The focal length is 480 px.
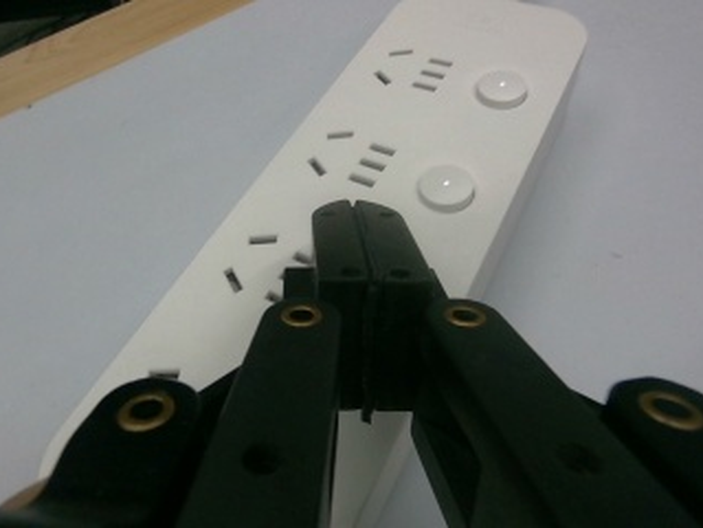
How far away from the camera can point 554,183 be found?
169 millimetres

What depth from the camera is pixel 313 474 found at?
0.160 ft

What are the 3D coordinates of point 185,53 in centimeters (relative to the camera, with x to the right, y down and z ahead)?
(-8.4, -10.7, 23.6)

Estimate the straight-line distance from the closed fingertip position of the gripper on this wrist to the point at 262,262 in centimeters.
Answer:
2.9

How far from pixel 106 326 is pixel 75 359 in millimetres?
14

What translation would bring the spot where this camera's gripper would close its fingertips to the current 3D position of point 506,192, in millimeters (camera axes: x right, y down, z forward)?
(39, -21, 19)

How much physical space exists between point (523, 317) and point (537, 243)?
0.027m

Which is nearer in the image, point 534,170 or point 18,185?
point 534,170

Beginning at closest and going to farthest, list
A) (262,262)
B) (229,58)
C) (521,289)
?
(262,262), (521,289), (229,58)

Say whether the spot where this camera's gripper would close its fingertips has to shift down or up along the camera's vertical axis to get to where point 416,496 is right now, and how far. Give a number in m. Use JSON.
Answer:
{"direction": "down", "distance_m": 0.054}

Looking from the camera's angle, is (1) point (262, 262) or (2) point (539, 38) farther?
(2) point (539, 38)

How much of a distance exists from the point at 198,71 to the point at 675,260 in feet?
0.687

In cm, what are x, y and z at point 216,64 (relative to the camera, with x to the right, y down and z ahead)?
(-6.6, -9.7, 22.8)

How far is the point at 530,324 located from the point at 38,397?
15.3 centimetres

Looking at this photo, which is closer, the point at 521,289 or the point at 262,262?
the point at 262,262

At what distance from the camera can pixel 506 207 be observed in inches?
5.04

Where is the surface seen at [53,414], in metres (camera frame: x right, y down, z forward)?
(-0.091, 0.046, 0.140)

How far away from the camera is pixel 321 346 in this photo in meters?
0.069

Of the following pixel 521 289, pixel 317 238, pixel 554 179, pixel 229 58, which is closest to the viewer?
pixel 317 238

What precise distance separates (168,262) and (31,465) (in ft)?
0.243

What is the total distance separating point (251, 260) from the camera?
126 mm

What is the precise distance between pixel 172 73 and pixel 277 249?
15.2 centimetres

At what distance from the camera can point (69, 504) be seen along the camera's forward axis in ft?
0.148

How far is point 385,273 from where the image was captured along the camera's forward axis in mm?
83

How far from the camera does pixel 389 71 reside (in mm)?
161

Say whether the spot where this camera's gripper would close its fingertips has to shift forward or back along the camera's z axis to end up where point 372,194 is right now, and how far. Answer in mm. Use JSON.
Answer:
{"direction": "forward", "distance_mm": 22}

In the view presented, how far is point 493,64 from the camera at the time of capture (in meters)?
0.158
